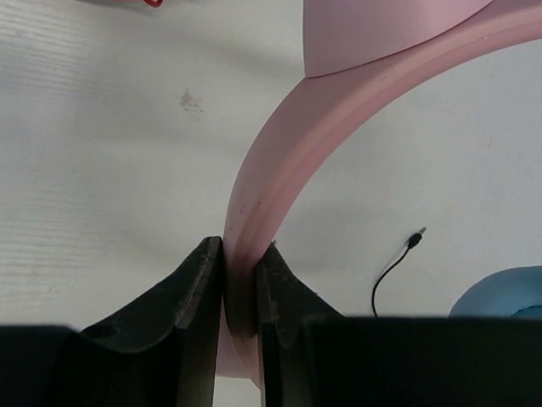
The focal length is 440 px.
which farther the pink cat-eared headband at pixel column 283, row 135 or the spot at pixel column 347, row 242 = spot at pixel column 347, row 242
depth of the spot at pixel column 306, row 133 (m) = 0.10
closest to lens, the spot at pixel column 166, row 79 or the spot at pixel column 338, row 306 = spot at pixel column 166, row 79
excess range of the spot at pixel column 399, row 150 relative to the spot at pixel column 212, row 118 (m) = 0.11
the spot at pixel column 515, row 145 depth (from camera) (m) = 0.54
